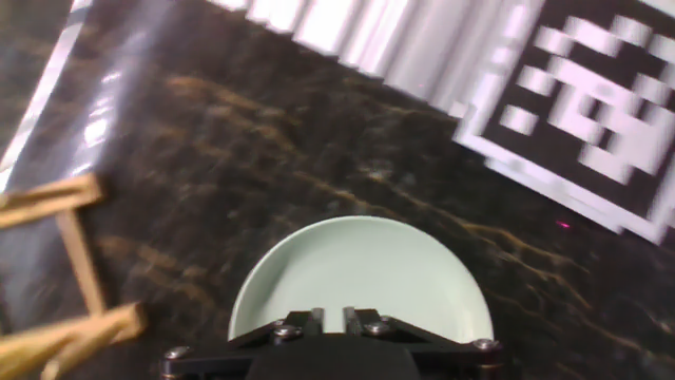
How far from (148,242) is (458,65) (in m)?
0.284

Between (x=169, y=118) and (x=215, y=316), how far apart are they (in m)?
0.162

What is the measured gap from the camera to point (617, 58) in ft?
1.212

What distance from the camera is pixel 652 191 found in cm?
37.1

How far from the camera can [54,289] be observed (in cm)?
38.7

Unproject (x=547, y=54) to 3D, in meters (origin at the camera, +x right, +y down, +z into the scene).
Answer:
(0.160, -0.101, 0.370)

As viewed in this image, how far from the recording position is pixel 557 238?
0.378 m

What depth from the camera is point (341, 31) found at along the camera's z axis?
0.377m

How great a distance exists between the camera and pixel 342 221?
0.352m

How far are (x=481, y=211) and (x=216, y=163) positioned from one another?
214 millimetres

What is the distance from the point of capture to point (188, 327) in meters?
0.387

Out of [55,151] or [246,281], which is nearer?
[246,281]

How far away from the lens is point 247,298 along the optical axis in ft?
1.185

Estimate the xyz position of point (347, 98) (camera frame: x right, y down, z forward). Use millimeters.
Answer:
(5, -69, 377)

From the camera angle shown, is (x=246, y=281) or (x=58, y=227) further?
(x=58, y=227)

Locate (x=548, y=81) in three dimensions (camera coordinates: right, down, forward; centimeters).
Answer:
(16.1, -8.0, 37.0)

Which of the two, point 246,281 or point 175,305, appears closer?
point 246,281

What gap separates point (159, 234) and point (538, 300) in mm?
306

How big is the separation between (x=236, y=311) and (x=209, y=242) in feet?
0.204

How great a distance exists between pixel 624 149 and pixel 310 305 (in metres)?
0.273

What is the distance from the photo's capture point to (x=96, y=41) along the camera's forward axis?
378 millimetres
